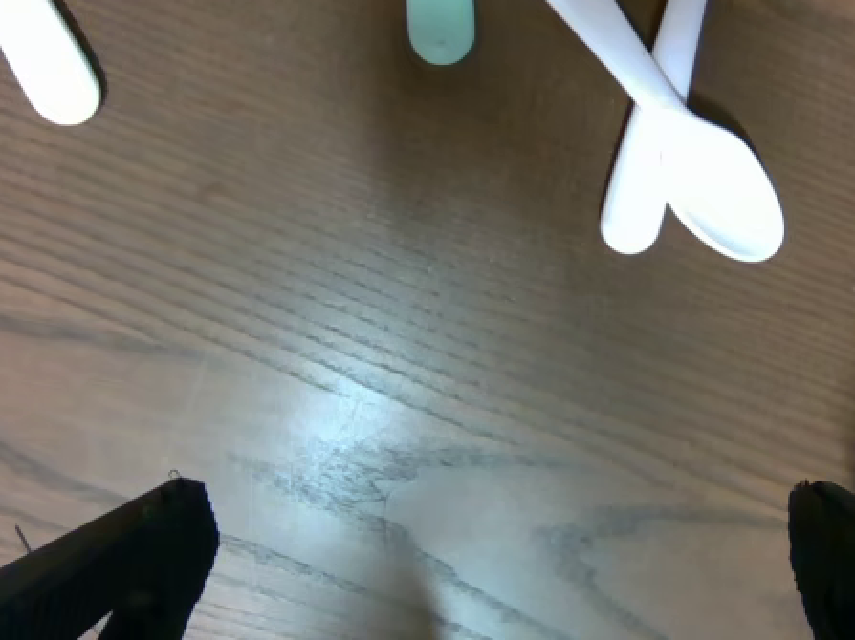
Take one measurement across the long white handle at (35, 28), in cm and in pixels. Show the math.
True span: about 2.2 cm
Edges: (2, 47), (59, 16)
Apparent span = sqrt((59 - 2)^2 + (47 - 16)^2) = 65 px
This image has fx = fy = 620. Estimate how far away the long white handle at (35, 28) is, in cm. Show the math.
Depth = focal length * true span / apparent span = 620 * 2.2 / 65 = 21.0 cm
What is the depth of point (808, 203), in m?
0.231
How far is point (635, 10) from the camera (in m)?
0.213
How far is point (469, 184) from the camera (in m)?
0.221
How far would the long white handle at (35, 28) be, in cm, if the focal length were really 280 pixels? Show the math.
Depth = focal length * true span / apparent span = 280 * 2.2 / 65 = 9.5 cm
